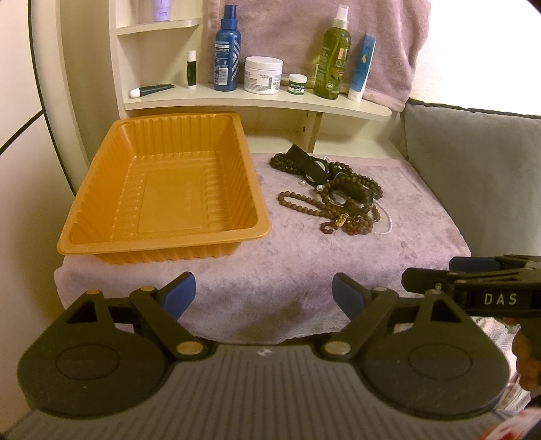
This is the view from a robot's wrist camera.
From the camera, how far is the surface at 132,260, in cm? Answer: 24.4 cm from the camera.
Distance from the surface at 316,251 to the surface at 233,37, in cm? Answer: Just about 34.8 cm.
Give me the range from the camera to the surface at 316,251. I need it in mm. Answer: It's about 300 mm away.
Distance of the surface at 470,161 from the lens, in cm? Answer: Depth: 33.1 cm.
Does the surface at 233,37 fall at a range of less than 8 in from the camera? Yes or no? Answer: No.
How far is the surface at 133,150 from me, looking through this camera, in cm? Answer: About 37.9 cm from the camera.
